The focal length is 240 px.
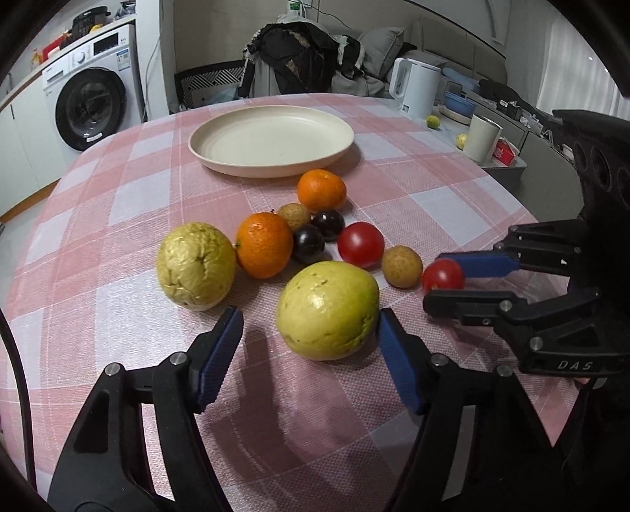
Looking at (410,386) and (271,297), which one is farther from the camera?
(271,297)

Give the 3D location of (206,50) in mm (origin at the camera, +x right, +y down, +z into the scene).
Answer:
(-703, -1354, 1150)

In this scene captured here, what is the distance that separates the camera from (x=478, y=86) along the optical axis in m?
1.385

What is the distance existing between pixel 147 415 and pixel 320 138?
329 mm

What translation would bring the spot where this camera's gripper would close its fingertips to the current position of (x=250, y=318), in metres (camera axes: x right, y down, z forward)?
(-0.034, 0.008, 0.006)

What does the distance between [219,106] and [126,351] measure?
1.518 ft

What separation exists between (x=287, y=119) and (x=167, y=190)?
0.207m

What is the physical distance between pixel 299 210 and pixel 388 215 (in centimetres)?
8.6

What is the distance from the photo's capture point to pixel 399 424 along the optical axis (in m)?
0.096

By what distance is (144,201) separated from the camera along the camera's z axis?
203 mm

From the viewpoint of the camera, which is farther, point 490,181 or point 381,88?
point 381,88

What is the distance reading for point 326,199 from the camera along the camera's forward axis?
0.183m

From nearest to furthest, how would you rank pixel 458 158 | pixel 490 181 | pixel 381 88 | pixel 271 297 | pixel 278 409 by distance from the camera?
pixel 278 409 → pixel 271 297 → pixel 490 181 → pixel 458 158 → pixel 381 88

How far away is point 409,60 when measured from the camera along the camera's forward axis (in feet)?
2.035

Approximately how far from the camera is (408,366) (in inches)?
2.79

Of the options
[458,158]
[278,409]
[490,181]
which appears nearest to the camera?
[278,409]

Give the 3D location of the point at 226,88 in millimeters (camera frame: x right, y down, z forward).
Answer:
(-595, -1152, 1421)

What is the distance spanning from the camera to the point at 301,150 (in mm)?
271

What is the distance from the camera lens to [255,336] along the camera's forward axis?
0.129m

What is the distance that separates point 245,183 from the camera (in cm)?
22.7

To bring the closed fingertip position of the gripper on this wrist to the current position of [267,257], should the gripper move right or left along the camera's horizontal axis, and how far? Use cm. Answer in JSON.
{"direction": "left", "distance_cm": 2.3}

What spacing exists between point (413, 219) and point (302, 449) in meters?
0.197

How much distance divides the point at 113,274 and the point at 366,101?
0.576 m

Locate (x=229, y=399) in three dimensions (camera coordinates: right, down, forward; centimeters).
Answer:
(-4.1, 7.9, 10.3)

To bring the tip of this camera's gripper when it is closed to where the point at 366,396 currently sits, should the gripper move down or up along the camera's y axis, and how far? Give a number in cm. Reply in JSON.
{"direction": "down", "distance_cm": 4.5}

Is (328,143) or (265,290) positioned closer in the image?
(265,290)

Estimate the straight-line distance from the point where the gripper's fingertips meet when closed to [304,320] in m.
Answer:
0.034
